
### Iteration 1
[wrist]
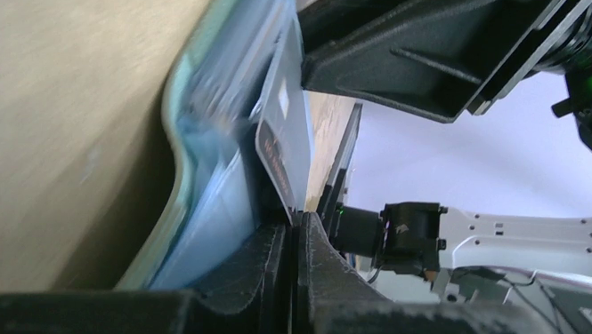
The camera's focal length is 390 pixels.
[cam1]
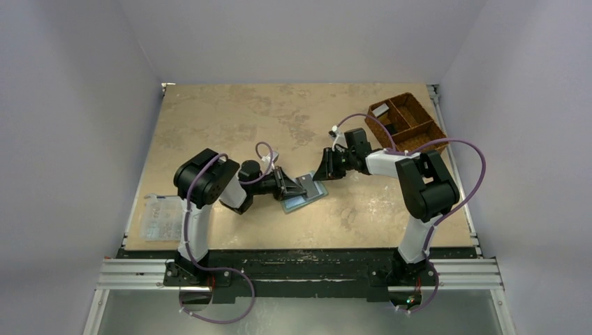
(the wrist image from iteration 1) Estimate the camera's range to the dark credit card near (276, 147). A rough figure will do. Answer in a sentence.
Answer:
Measured from the camera, the dark credit card near (276, 147) is 13 centimeters away.

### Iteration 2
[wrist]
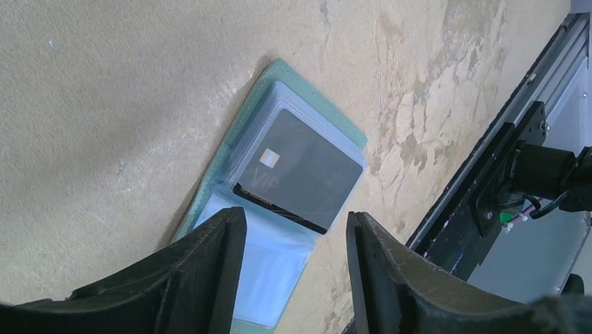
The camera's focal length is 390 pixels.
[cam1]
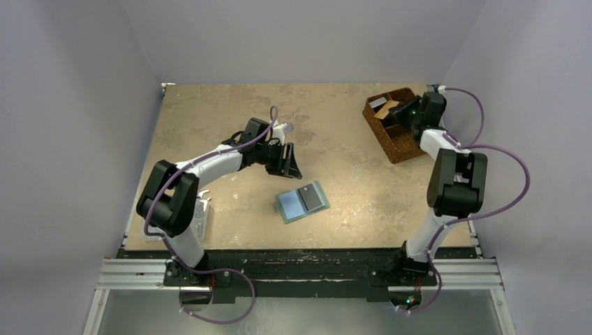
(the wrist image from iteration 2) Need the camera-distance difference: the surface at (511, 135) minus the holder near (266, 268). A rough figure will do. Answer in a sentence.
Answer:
The range offset of the surface at (511, 135) beyond the holder near (266, 268) is 22 centimeters.
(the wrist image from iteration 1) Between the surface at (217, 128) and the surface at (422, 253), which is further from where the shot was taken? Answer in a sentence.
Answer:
Of the two, the surface at (422, 253) and the surface at (217, 128), the farther is the surface at (422, 253).
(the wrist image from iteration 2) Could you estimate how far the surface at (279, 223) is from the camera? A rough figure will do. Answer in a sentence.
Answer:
In camera coordinates, the surface at (279, 223) has a depth of 24 centimeters.
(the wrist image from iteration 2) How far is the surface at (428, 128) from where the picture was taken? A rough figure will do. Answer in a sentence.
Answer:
Along the camera's viewing axis, the surface at (428, 128) is 35 centimeters out.
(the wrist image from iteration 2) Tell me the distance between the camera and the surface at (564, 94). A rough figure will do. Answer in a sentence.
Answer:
The surface at (564, 94) sits 57 centimeters from the camera.
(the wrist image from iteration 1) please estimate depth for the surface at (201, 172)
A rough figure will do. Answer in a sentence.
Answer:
From the lens, the surface at (201, 172) is about 9 centimeters away.
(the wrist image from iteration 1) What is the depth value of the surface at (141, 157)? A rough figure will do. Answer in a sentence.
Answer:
The camera's distance to the surface at (141, 157) comes out to 9 centimeters.
